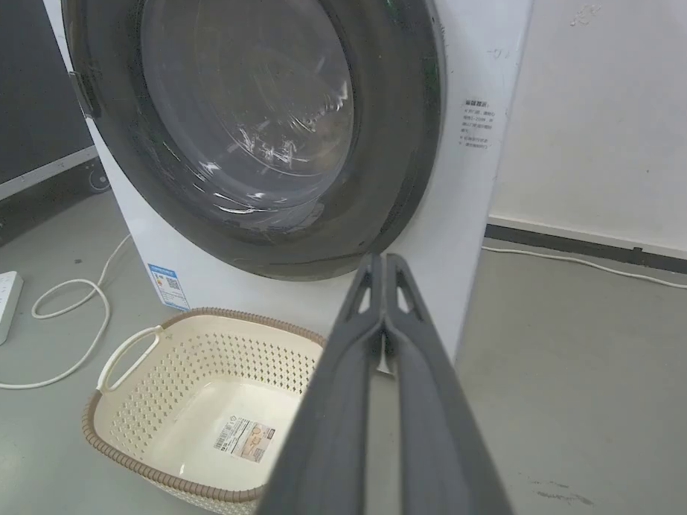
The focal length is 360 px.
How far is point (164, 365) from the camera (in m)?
0.57
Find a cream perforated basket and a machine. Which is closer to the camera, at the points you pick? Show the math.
Cream perforated basket: pixel (189, 420), depth: about 59.2 cm
Machine: pixel (295, 100), depth: about 46.1 cm
Comparison: 46.1 < 59.2
Closer to the camera: machine
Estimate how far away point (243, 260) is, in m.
0.53
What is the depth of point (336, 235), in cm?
44.3
